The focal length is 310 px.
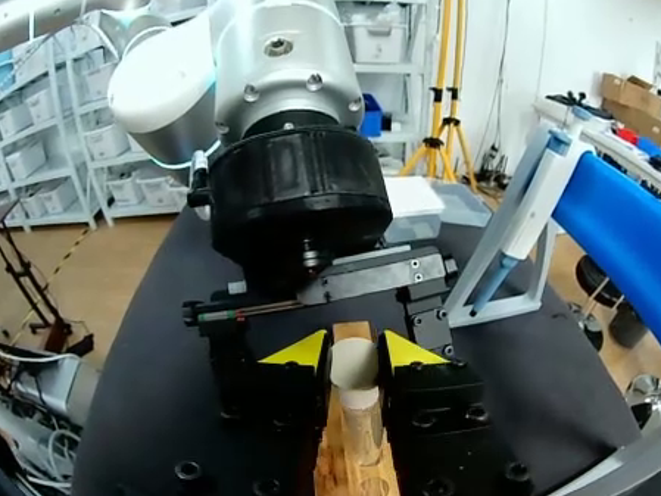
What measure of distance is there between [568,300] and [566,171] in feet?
5.102

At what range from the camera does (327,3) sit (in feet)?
0.568

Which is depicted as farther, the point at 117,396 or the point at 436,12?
the point at 436,12

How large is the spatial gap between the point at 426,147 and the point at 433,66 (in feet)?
1.636

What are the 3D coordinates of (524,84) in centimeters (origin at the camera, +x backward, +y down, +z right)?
(-197.5, -136.1, 162.6)

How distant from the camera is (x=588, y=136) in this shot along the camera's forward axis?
1.342 meters

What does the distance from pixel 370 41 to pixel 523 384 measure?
1.623 meters

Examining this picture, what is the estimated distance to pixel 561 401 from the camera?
26.5 cm

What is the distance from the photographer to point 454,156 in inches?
90.98

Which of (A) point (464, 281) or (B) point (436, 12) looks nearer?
(A) point (464, 281)

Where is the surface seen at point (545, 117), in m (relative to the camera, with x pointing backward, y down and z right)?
(-1.724, -0.938, 1.565)

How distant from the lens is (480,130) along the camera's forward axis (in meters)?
2.234

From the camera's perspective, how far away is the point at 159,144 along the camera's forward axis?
0.749 feet

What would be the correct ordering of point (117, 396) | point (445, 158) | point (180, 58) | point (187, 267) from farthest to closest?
point (445, 158), point (187, 267), point (117, 396), point (180, 58)

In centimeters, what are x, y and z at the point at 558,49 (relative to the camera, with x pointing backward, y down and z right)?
(-172.9, -170.2, 196.3)

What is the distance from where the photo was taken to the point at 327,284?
0.148 meters

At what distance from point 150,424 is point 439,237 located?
1.773ft

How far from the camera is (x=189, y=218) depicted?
2.074 feet

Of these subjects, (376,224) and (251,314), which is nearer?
(376,224)

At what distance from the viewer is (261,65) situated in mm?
145

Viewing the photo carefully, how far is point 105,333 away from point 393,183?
1.570m

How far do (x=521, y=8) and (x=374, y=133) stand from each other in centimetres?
176.2

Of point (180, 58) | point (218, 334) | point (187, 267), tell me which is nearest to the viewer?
point (218, 334)
